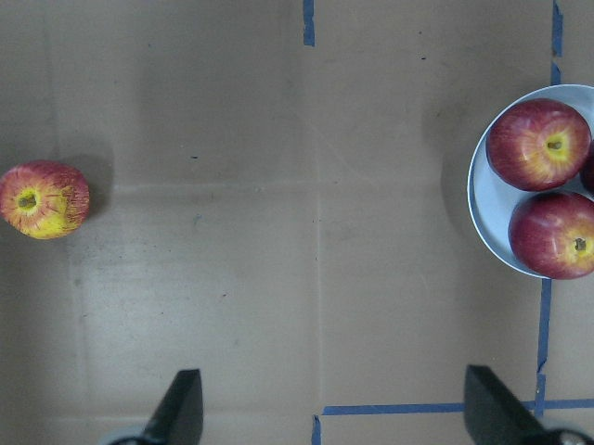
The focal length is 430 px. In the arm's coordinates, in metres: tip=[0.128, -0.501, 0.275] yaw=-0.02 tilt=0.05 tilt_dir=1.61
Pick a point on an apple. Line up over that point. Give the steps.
Apple: at (44, 194)
Spot straight below the gripper: (312, 263)
Error right in the image ≈ -0.226 m
Error up in the image ≈ 0.074 m
Image right, in the arm's axes = (cos(yaw), sin(yaw)) = (cos(-0.02), sin(-0.02)) = (1.000, -0.020)
Image up, in the arm's axes = (-sin(yaw), cos(yaw)) = (0.020, 1.000)
Move = error right × image right + error up × image up = -0.226 × (1.000, -0.020) + 0.074 × (0.020, 1.000) = (-0.225, 0.079) m
Goal = tip + move = (0.128, -0.501) + (-0.225, 0.079) = (-0.097, -0.422) m
Length of the move = √((-0.225)² + 0.079²) = 0.238 m
Lined up to begin with (within 0.02 m)? 0.238 ≥ 0.02, so no
